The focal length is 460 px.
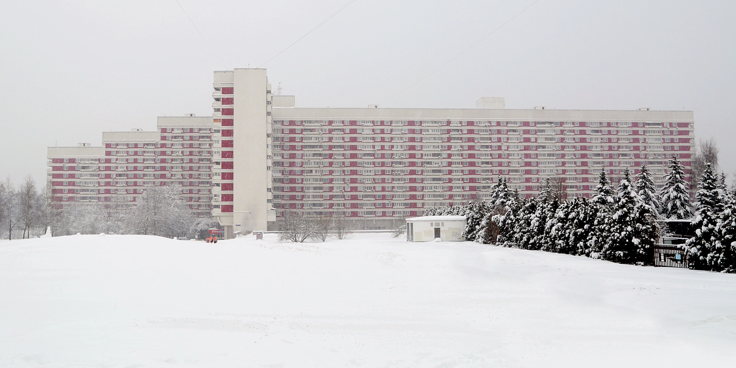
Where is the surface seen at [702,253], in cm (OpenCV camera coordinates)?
(1463, 303, 2006)

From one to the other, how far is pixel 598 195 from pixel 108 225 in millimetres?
70418

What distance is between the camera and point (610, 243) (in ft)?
81.4

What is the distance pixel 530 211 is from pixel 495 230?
5537 millimetres

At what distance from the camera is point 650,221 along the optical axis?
24.1 metres

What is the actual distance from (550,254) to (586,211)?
3.54 metres

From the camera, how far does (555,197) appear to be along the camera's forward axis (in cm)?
3256

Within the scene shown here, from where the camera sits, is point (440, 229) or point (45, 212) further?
point (45, 212)

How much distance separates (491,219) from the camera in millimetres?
42031

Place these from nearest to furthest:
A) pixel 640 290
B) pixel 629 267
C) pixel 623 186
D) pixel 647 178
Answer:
pixel 640 290, pixel 629 267, pixel 623 186, pixel 647 178

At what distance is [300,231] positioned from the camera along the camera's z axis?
55.2 metres

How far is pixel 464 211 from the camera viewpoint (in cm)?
5425

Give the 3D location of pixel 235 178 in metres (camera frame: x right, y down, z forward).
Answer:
(-23.12, -1.00, 79.81)

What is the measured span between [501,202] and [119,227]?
56.4 metres

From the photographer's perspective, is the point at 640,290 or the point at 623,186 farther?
the point at 623,186

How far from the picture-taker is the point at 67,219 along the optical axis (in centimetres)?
7494

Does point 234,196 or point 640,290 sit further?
point 234,196

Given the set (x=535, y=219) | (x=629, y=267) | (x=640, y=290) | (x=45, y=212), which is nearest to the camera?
(x=640, y=290)

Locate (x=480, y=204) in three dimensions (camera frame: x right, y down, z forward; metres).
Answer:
(11.70, 2.19, 47.88)

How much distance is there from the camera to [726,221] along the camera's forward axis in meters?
18.6

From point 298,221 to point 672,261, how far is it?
138 feet

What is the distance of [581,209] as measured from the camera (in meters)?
28.8

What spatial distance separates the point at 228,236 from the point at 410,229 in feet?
125
